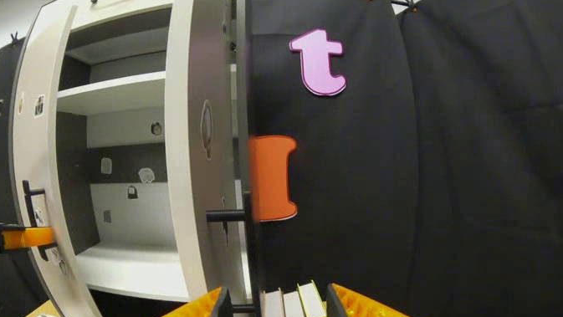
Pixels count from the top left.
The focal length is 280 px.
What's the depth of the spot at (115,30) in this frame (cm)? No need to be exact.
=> About 45 cm
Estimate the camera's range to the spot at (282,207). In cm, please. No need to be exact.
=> About 94 cm
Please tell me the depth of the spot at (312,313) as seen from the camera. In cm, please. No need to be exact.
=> About 48 cm
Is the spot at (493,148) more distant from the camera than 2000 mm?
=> No
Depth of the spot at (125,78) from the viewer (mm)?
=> About 383 mm
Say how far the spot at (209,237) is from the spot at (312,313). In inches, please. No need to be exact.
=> About 17 in
